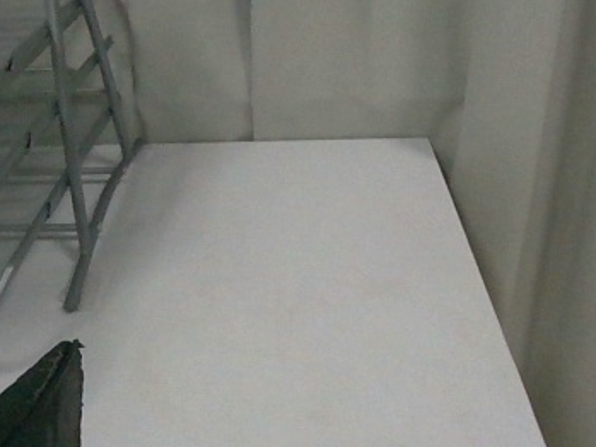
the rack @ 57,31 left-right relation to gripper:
left
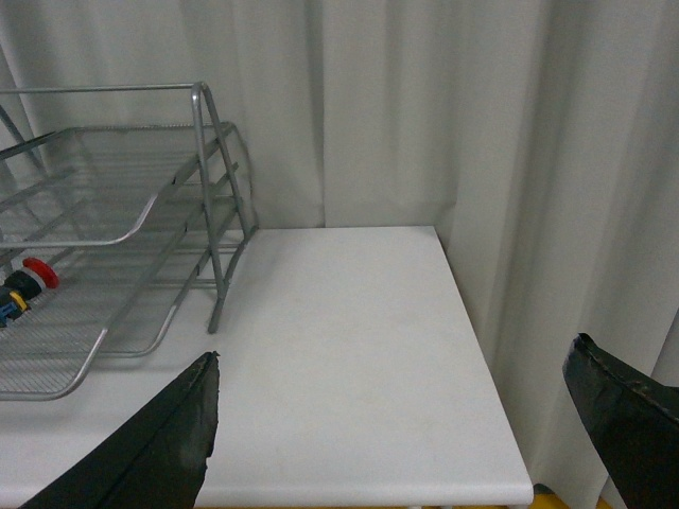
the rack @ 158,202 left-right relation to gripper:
left
